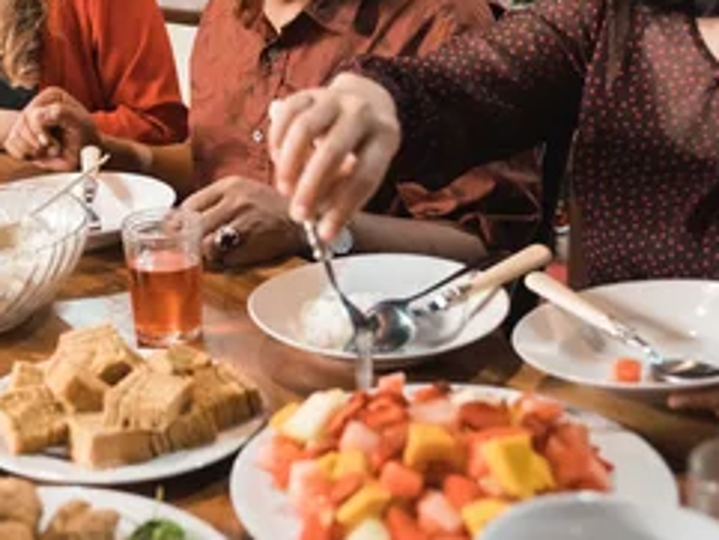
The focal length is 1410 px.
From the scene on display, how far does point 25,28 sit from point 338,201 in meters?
1.39

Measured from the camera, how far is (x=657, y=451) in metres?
1.23

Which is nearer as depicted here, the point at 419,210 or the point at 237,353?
the point at 237,353

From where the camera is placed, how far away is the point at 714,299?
148cm

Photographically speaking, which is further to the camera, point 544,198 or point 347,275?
point 544,198

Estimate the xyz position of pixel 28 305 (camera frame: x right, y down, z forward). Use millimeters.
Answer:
(-353, 40, 1480)

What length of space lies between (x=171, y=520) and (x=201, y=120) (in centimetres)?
138

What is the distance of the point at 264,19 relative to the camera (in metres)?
2.23

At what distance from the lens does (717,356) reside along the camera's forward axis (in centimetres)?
142

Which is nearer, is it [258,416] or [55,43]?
[258,416]

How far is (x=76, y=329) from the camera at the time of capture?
4.72 feet

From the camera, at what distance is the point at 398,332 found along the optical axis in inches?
56.1

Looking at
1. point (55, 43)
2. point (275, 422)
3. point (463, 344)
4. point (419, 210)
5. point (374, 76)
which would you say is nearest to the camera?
point (275, 422)

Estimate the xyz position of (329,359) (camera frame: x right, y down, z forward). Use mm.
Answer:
(-31, 88, 1410)

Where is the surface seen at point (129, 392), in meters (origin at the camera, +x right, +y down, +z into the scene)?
(-0.20, 0.11, 1.20)

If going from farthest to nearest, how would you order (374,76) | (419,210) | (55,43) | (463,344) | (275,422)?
(55,43) > (419,210) > (374,76) > (463,344) > (275,422)

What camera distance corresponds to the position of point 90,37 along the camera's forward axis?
104 inches

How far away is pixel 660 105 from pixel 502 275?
16.5 inches

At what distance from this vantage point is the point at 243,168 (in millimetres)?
2271

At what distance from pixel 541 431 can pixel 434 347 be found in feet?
1.14

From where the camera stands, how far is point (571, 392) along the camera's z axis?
137 cm

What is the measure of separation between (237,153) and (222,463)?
3.70 ft

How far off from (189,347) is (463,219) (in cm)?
76
